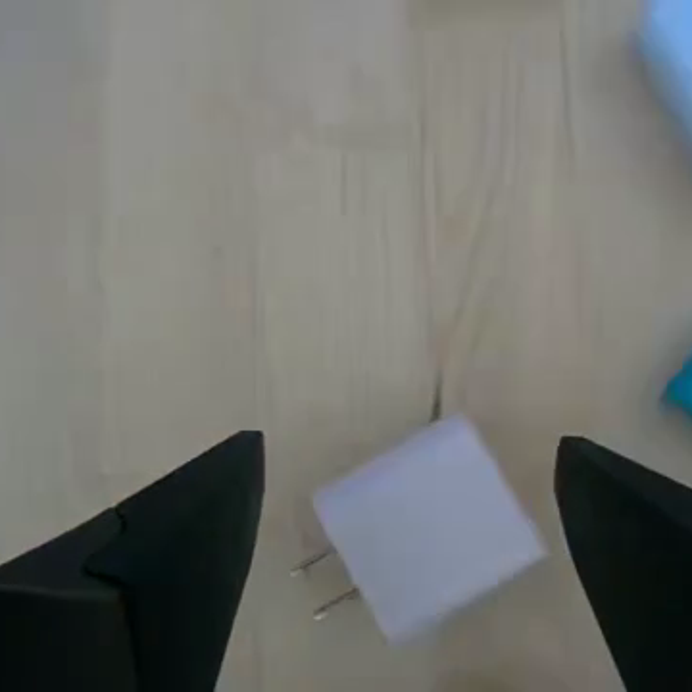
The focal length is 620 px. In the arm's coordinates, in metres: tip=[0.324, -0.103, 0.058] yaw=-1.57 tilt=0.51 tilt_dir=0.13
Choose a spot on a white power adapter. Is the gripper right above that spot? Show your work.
White power adapter: pixel (425, 527)
Going straight down, the gripper lands at: (404, 457)
Gap right in the picture ≈ 0.005 m
Gap up in the picture ≈ -0.017 m
Picture right, in the arm's axes = (cos(yaw), sin(yaw)) = (cos(-1.57), sin(-1.57)) = (0.001, -1.000)
Picture up, in the arm's axes = (-sin(yaw), cos(yaw)) = (1.000, 0.001)
Move = gap right × picture right + gap up × picture up = 0.005 × (0.001, -1.000) + (-0.017) × (1.000, 0.001) = (-0.017, -0.005) m
New position = tip + move = (0.324, -0.103) + (-0.017, -0.005) = (0.307, -0.108) m
Length of the move = √((-0.017)² + (-0.005)²) = 0.018 m
Lined up (within 0.02 m)? 0.018 < 0.02, so yes
